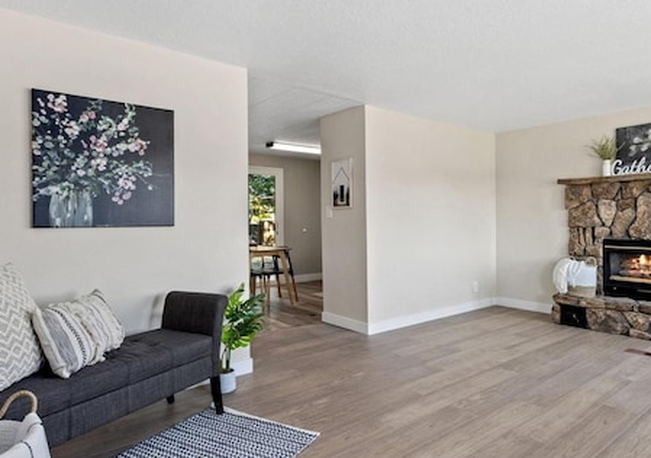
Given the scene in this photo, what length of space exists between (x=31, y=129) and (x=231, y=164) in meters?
1.28

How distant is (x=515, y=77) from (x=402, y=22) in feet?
5.03

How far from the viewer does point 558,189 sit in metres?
5.28

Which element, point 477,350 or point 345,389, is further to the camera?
point 477,350

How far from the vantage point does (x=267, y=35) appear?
2.85m

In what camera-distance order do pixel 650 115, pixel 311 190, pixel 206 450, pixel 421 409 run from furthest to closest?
pixel 311 190
pixel 650 115
pixel 421 409
pixel 206 450

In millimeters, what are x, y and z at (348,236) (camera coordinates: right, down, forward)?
(266, 94, 4759)

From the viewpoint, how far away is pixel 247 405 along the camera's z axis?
2.79 metres

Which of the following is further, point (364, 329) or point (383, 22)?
point (364, 329)

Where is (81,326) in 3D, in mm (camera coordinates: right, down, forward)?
(-1206, 489, 2139)

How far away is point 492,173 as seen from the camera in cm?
597

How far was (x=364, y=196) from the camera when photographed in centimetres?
453

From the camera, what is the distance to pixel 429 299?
512 centimetres

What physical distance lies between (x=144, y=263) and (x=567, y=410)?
2912 millimetres

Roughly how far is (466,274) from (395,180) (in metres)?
1.76

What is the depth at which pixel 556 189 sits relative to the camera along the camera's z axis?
5302mm

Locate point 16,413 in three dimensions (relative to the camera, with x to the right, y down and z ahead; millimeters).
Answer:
(-1217, 732, 1697)

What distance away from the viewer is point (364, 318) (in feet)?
14.8

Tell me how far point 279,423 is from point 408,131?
3566 millimetres

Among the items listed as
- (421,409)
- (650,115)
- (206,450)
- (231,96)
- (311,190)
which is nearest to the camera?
(206,450)

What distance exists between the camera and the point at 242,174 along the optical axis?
11.4ft

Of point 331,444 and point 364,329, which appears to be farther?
point 364,329

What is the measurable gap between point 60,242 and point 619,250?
5.32 m
